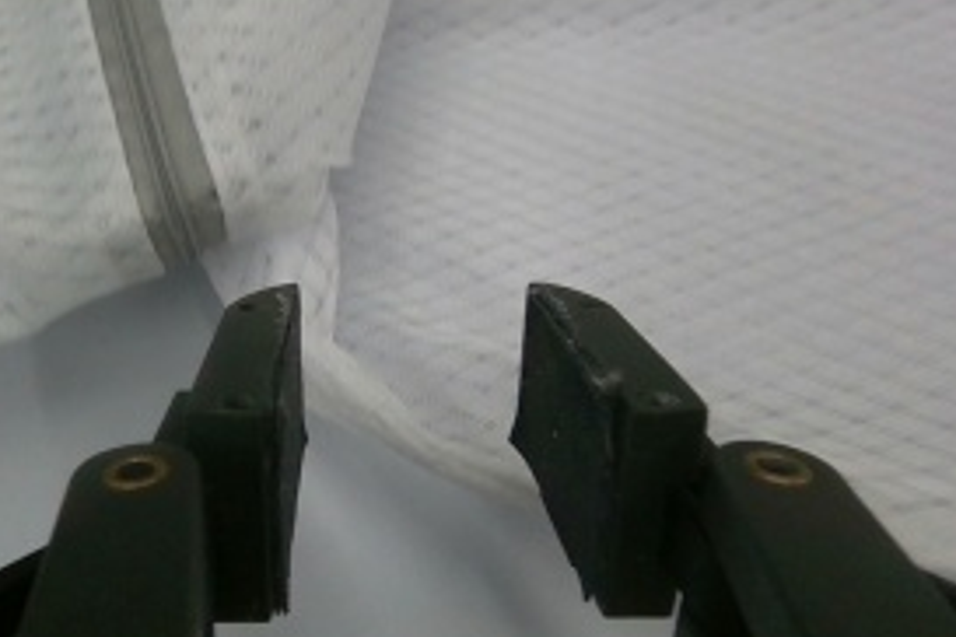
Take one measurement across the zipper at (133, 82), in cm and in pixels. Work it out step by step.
Physical size ≈ 1.1 cm
Opposite edges: (109, 90), (176, 71)
Size in pixels = √((176 − 109)² + (90 − 71)²) = 70 px
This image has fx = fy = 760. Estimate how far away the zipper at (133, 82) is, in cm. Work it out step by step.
Depth = focal length × physical size ÷ size in pixels = 760 × 1.1 ÷ 70 = 11.9 cm
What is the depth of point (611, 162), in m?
0.182
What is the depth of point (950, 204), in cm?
16.3
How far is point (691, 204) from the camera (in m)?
0.174
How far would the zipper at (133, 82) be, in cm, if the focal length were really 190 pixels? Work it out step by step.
Depth = focal length × physical size ÷ size in pixels = 190 × 1.1 ÷ 70 = 3.0 cm
